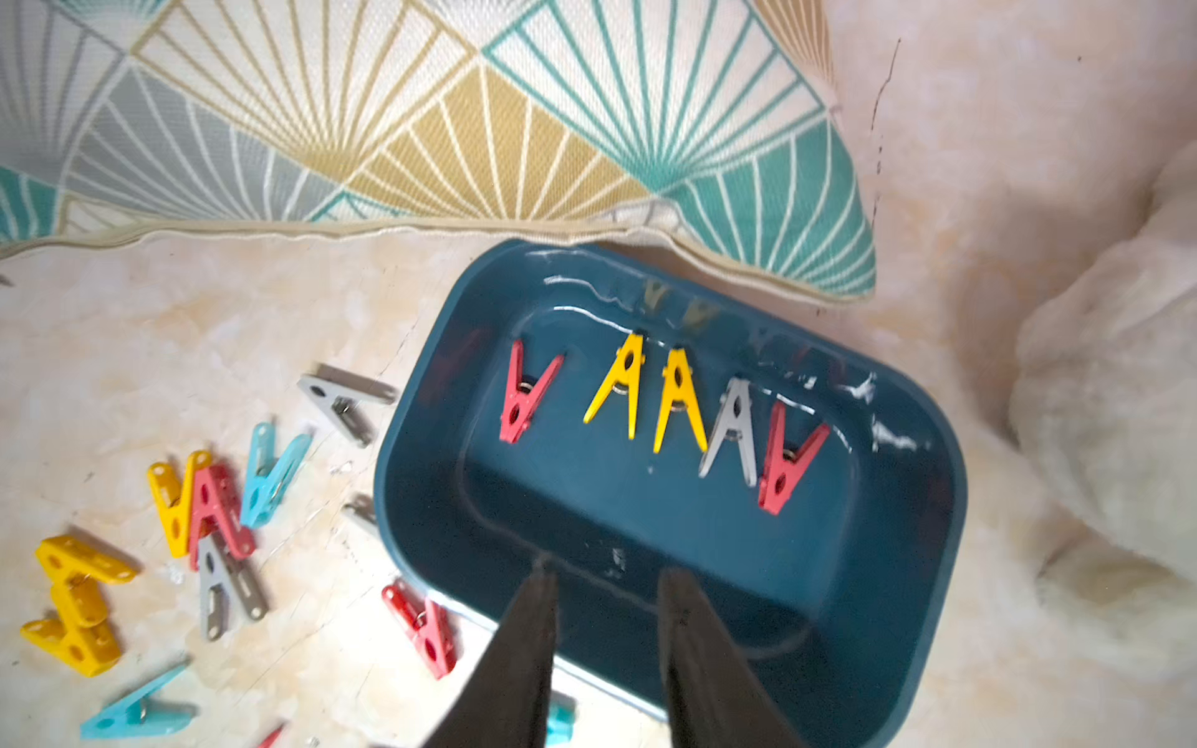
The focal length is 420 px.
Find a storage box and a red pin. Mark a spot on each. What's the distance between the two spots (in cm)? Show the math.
Storage box: at (876, 583), depth ≈ 20.1 cm
Red pin: at (421, 628), depth ≈ 23.3 cm
Difference in the image plane ≈ 23.5 cm
Depth difference = 23.3 - 20.1 = 3.2 cm
Distance = √(difference in the image plane² + depth difference²) = √(23.5² + 3.2²) = 23.7 cm
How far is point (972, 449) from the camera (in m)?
0.243
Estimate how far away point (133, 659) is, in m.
0.249
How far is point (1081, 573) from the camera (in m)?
0.213
